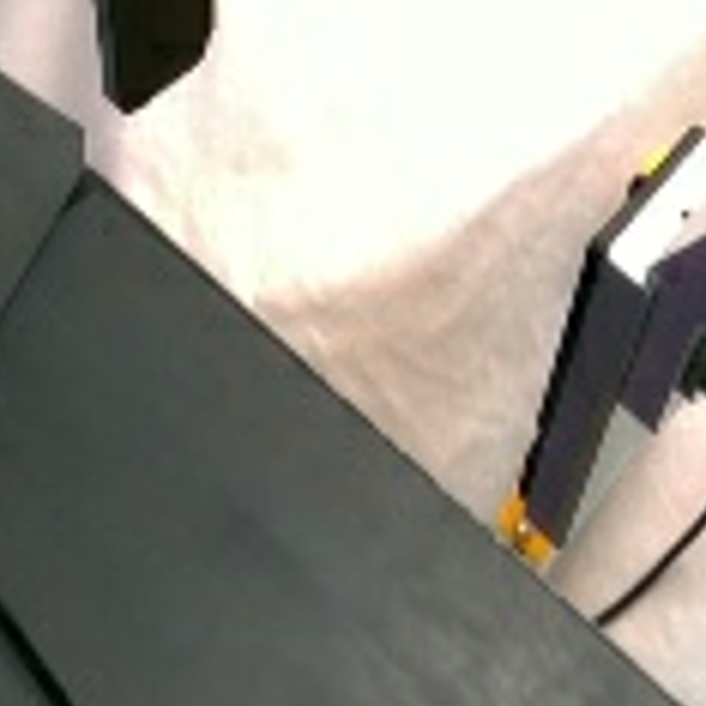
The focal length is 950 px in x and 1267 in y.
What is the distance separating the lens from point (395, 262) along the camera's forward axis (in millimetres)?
617

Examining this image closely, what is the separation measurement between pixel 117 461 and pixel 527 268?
0.260m

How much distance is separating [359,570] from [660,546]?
194 millimetres

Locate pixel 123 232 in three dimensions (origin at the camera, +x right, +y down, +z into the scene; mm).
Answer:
(-151, -59, 615)

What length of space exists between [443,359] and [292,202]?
142 millimetres

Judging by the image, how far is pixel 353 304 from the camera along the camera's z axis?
62.3 cm

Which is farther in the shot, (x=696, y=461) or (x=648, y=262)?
(x=696, y=461)

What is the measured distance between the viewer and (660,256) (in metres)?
0.101

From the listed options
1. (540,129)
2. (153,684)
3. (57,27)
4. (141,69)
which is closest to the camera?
(141,69)

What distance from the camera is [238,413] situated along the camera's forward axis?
1.726 ft

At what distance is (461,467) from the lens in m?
0.602

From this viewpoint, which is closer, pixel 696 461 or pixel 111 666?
pixel 111 666

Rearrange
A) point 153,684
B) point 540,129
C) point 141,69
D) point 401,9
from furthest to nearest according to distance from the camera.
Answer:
point 401,9 > point 540,129 > point 153,684 > point 141,69

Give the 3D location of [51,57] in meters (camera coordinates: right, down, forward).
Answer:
(-0.272, -0.199, 0.843)

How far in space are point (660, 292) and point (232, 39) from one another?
2.134 ft

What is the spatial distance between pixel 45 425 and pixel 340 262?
215 mm

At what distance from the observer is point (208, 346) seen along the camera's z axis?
1.827 ft

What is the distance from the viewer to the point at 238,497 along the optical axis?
49.1cm

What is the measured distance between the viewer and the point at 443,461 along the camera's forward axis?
0.603 m

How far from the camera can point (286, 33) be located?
70.0 cm

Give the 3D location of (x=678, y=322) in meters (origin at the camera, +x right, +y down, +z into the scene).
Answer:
(0.033, -0.002, 0.099)
